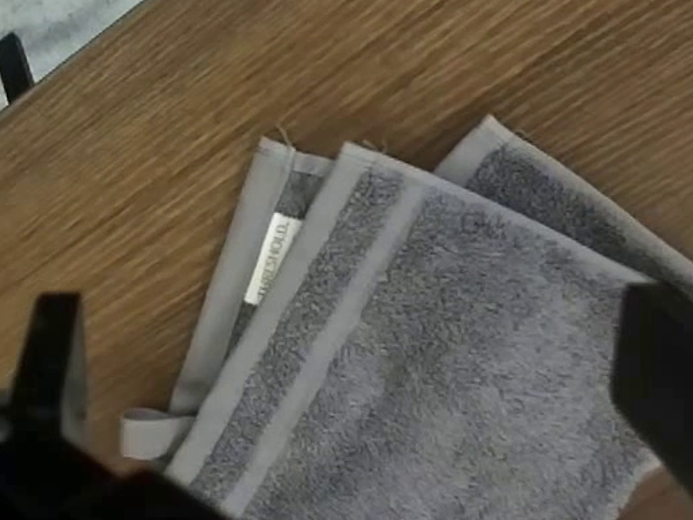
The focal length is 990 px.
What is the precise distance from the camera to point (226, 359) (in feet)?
1.37

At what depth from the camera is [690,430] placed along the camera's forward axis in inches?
5.89

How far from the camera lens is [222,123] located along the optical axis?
15.35 inches

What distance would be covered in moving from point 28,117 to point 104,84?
0.111 feet

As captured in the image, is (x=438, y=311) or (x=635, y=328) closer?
(x=635, y=328)

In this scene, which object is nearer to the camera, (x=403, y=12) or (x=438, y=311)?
(x=403, y=12)

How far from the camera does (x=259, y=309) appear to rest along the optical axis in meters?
0.41

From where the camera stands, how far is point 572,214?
0.41 m

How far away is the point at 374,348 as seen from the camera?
1.381 feet

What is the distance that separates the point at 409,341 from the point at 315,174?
0.08 metres

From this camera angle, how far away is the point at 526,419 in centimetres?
42.8

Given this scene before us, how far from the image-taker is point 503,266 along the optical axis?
0.40m

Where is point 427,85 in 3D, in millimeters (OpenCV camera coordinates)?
(31, -68, 393)

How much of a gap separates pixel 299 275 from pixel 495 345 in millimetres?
84

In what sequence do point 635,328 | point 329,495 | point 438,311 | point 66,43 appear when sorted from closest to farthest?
point 635,328 → point 438,311 → point 329,495 → point 66,43

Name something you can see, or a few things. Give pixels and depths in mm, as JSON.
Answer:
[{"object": "cloth", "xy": [432, 364], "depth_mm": 420}]

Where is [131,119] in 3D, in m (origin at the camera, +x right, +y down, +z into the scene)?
(-0.086, -0.056, 0.385)

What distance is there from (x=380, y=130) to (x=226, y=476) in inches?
6.38
